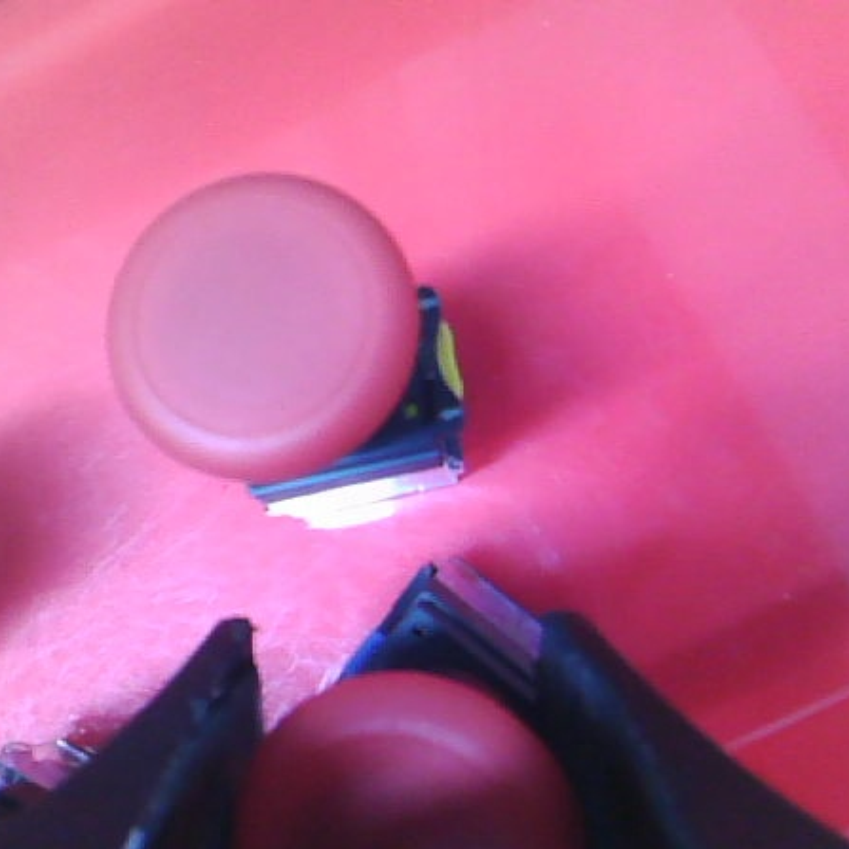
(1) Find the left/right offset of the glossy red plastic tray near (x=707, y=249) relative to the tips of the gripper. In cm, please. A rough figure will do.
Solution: right: 6 centimeters
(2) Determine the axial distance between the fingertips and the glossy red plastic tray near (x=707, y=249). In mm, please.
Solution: 91 millimeters
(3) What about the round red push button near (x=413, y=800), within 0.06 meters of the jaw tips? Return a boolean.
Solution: true
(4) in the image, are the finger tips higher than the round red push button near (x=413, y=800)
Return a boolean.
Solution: true
